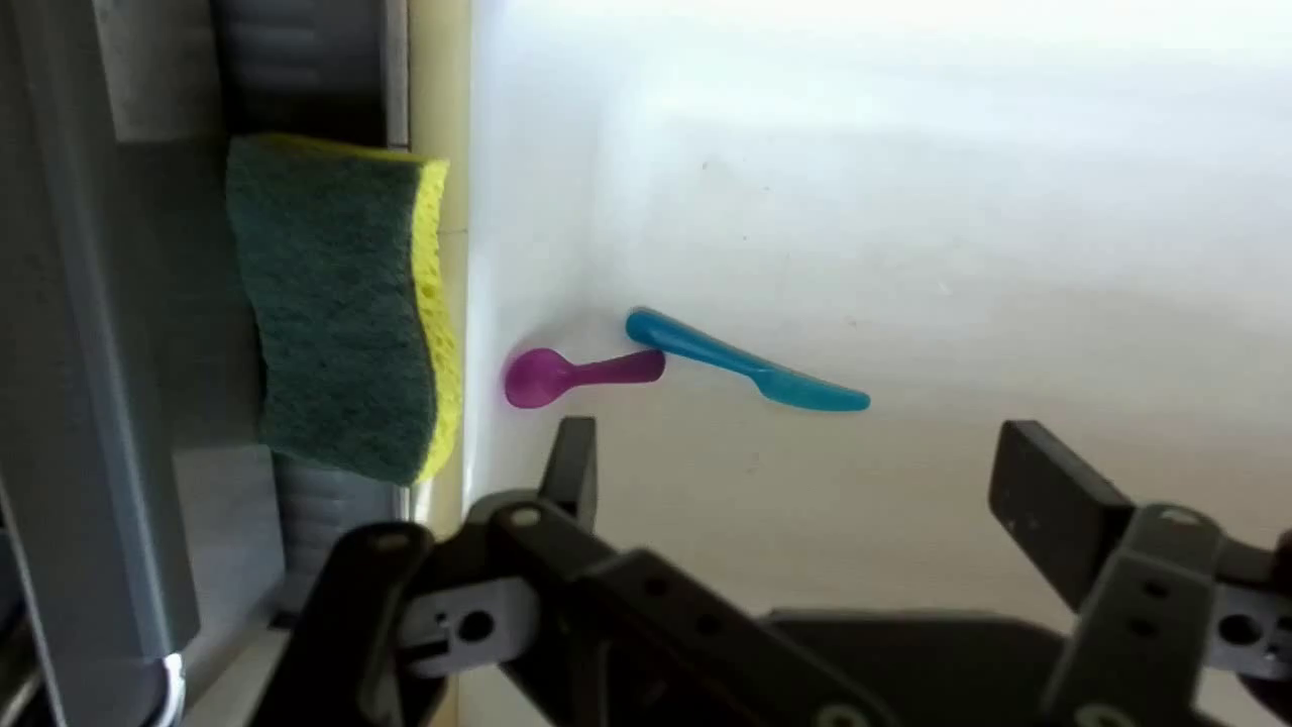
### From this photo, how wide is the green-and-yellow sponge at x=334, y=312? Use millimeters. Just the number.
67

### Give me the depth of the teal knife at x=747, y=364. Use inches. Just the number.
19.7

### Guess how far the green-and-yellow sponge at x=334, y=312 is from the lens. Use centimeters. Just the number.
25.3

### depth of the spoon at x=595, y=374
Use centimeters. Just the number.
44.4

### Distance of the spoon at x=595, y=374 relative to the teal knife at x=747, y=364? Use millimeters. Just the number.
113

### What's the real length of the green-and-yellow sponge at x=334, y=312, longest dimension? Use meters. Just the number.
0.114

